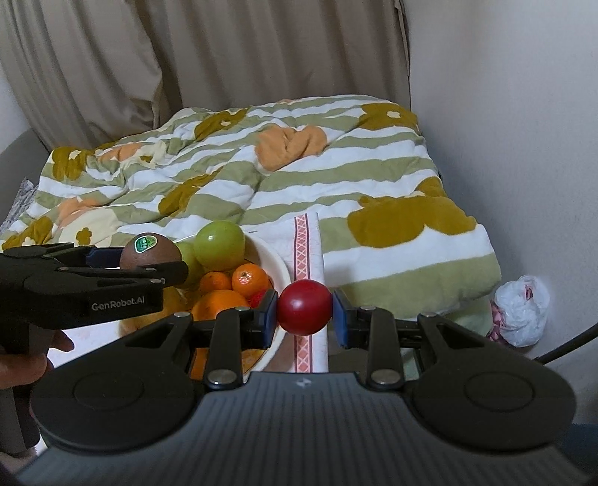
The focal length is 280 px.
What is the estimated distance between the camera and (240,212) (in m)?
0.68

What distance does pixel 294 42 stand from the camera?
1.05 m

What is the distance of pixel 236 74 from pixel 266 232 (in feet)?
3.75

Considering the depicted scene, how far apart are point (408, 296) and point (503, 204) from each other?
17.47 inches

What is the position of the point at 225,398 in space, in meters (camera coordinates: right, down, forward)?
(-0.016, 0.036, 0.050)

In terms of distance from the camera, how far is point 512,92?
0.44 meters

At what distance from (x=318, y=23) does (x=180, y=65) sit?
26.31 inches

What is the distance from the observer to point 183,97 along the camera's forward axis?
47.25 inches

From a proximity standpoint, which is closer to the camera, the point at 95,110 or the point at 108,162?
the point at 108,162

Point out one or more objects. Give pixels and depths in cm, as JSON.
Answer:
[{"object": "bowl", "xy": [274, 261], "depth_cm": 27.8}, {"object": "green striped floral quilt", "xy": [336, 179], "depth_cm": 70.3}, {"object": "wall", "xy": [504, 111], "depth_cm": 49.6}, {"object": "white plastic bag", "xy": [521, 310], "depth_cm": 44.7}, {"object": "kiwi", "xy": [151, 252], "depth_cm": 20.5}, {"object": "red round fruit", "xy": [305, 307], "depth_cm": 12.8}]

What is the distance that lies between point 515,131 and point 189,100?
53.78 inches

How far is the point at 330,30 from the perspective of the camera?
3.344ft

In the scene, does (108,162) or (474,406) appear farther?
(108,162)

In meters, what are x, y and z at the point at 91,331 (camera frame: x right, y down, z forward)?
(-0.282, 0.137, 0.277)

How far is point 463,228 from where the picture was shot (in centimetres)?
40.1

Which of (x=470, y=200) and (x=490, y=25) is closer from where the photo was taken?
(x=490, y=25)

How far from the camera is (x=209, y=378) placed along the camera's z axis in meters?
0.06

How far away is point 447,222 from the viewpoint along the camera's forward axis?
1.351 feet
